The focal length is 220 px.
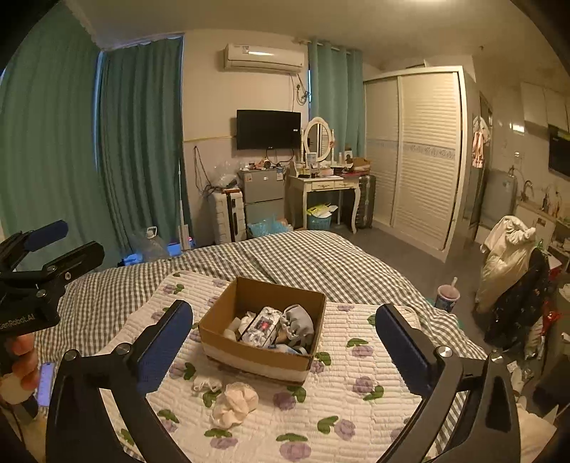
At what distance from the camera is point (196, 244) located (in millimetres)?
2299

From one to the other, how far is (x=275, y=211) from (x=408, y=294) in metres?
1.72

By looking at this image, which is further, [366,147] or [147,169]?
[366,147]

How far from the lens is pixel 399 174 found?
2252mm

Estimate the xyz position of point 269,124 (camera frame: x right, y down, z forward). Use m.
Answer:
(-0.152, -1.212, 2.100)

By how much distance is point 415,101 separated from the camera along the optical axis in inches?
67.71

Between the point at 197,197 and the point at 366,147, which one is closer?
the point at 197,197

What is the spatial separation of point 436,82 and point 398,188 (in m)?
1.38

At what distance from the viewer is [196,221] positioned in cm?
221.6

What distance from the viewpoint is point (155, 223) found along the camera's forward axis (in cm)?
207.5

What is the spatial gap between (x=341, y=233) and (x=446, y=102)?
1949 millimetres

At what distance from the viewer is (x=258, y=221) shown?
82.85 inches

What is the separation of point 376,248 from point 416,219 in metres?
0.61

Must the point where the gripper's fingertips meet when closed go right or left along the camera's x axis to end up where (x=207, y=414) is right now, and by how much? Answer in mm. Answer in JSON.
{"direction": "left", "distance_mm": 142}

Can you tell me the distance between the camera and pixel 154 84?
1.51 m

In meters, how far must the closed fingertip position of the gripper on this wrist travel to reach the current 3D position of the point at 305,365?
0.27

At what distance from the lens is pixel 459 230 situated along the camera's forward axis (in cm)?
180.6

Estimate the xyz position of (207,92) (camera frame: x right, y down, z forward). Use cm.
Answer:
(-78.5, -149.3, 177.3)

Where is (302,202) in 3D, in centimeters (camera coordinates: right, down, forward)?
(18.8, -37.5, 223.0)

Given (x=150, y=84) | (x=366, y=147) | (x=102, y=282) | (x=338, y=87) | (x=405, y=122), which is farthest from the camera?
(x=366, y=147)

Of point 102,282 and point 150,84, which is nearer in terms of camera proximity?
point 102,282

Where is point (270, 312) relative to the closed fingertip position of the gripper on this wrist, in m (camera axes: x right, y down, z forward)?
(-0.029, 0.117, 0.313)

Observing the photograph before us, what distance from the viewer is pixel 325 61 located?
6.591 ft

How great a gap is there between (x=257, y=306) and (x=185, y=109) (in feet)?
6.99

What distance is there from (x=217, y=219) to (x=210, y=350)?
1.65 metres

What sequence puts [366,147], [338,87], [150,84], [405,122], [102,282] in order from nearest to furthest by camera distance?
[102,282], [150,84], [405,122], [338,87], [366,147]

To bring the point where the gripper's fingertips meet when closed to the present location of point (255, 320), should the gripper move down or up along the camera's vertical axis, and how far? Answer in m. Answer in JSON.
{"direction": "down", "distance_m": 0.124}
